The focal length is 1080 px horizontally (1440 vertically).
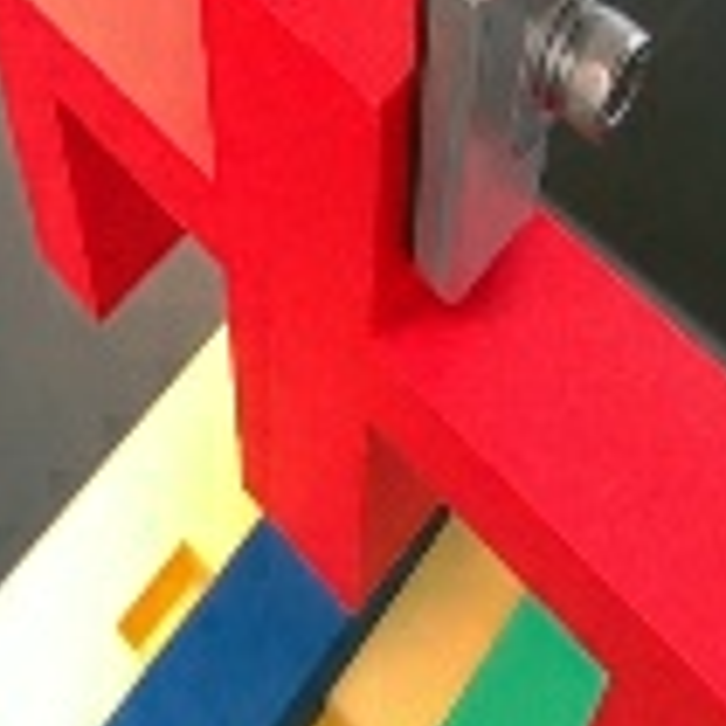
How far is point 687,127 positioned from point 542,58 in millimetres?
319

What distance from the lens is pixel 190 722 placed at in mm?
305

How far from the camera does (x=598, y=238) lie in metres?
0.490

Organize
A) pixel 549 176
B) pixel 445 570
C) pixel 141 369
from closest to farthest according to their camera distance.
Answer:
pixel 445 570, pixel 141 369, pixel 549 176

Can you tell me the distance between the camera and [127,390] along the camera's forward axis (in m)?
0.444

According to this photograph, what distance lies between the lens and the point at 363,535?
0.188 metres

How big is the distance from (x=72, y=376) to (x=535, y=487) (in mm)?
339

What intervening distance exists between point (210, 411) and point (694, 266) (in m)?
0.210

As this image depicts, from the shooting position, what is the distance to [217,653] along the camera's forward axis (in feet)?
1.031

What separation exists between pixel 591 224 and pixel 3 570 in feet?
0.905

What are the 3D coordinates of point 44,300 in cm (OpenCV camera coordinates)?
(-13.8, -2.0, 46.2)

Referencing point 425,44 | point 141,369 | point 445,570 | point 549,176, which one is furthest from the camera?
point 549,176

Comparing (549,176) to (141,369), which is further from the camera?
(549,176)

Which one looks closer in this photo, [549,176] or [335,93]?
[335,93]

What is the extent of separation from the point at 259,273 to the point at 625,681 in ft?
0.224

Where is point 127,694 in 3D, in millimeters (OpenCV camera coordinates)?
(-68, 72, 307)

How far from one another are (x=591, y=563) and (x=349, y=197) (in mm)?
45

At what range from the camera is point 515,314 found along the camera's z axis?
151mm

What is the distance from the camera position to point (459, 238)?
0.135 meters

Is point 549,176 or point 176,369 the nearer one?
point 176,369

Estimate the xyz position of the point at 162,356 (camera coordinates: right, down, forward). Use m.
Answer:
(-0.085, -0.002, 0.452)

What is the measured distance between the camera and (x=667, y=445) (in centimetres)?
14.1

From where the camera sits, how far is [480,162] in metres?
0.127
